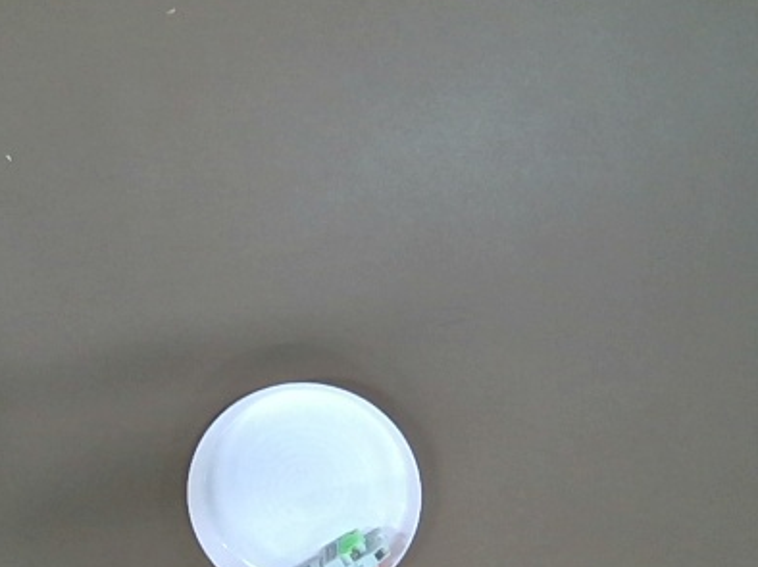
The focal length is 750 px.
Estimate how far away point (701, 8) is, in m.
0.535
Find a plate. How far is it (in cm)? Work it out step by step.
Pixel: (303, 464)
Edges: (187, 493), (420, 493)
Size in pixels = 420 - 187 = 233 px
Real size ≈ 18.5 cm
Depth = focal length × real size / size in pixels = 750 × 18.5 / 233 = 59.5 cm
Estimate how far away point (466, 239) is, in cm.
56.9
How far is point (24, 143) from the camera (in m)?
0.574
